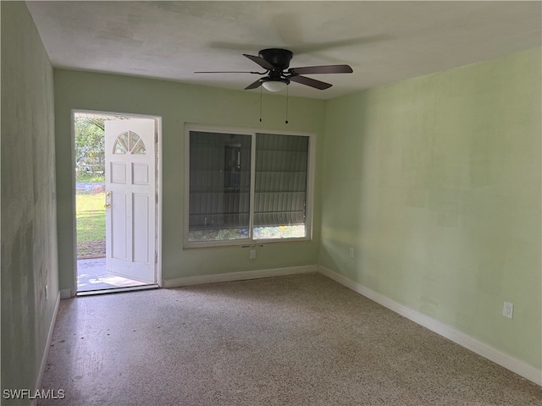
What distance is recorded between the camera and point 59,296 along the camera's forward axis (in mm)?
3891

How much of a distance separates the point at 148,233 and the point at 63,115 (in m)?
1.59

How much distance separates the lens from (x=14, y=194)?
1.80m

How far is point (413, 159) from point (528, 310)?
5.36ft

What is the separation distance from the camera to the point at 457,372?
9.01ft

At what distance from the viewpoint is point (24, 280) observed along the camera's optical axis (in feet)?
6.62

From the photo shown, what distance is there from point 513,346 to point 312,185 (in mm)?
2999

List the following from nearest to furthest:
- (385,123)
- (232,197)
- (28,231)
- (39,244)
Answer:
(28,231)
(39,244)
(385,123)
(232,197)

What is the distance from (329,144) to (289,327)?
8.56ft

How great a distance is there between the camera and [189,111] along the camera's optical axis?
4348 mm

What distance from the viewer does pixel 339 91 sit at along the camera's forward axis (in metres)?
4.44

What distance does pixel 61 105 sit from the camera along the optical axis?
3.78 meters

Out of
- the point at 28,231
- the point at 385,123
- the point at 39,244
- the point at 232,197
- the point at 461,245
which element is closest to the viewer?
the point at 28,231

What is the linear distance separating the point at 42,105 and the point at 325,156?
3.38 meters

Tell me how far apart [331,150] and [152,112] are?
2327 mm

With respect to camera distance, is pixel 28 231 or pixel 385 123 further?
pixel 385 123

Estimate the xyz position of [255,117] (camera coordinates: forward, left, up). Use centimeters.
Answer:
(471, 20, 110)

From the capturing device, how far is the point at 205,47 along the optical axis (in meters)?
2.87

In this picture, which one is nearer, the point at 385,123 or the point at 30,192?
the point at 30,192

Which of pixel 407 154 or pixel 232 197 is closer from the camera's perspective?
pixel 407 154

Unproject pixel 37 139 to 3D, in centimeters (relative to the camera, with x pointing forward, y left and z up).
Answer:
(254, 161, 44)

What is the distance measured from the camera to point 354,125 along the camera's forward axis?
178 inches

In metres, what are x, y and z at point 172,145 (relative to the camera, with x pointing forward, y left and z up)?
(4.29, 1.15, 0.68)
